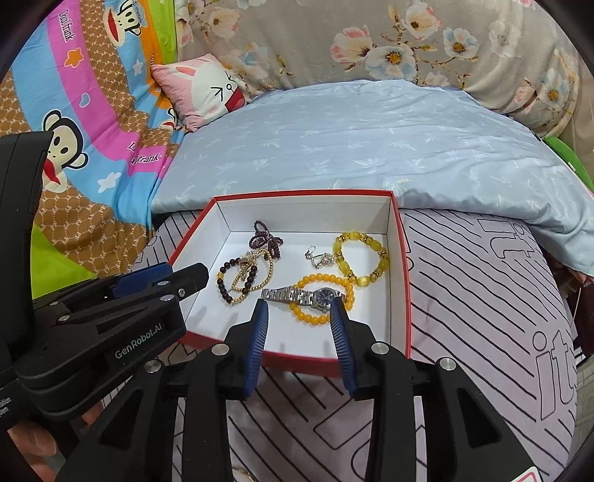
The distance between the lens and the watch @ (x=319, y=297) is 0.225 meters.
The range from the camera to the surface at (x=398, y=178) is 0.291 meters.
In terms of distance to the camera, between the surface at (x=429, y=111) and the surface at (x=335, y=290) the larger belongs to the surface at (x=429, y=111).
